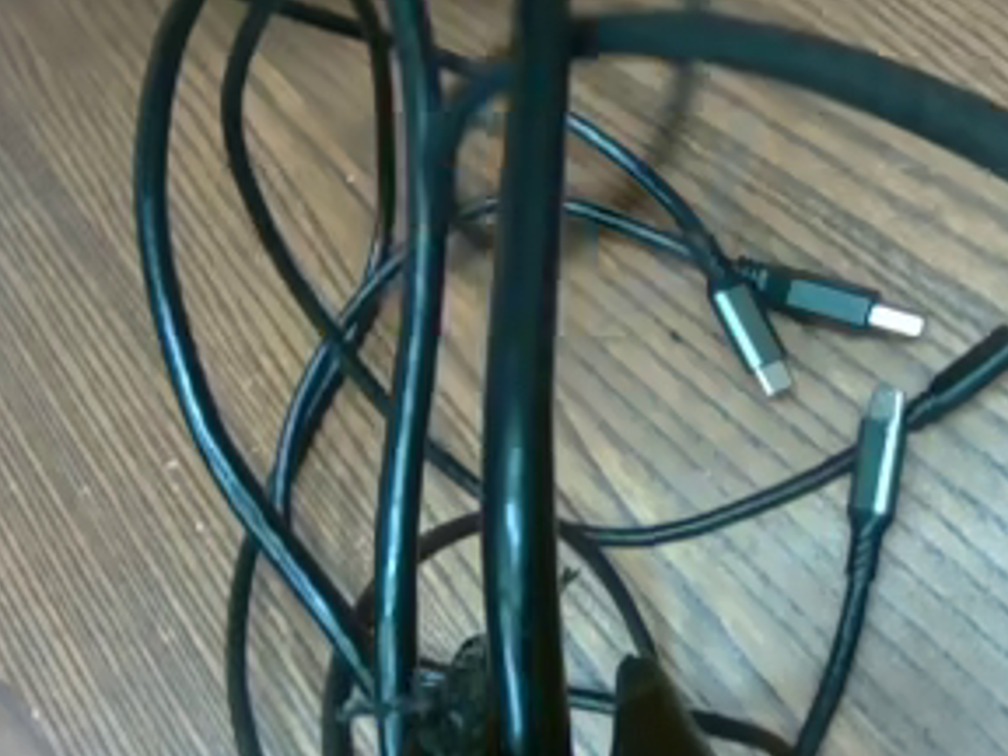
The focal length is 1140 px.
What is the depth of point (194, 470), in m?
0.31
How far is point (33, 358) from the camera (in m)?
0.34
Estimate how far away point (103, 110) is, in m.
0.36
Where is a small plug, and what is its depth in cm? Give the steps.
Pixel: (733, 299)
Edges: (723, 277), (779, 390)
Span in pixels = sqrt((779 - 723)^2 + (390 - 277)^2) = 126 px
Actual span: about 3.1 cm
Depth = focal length * actual span / span in pixels = 1140 * 3.1 / 126 = 28.0 cm
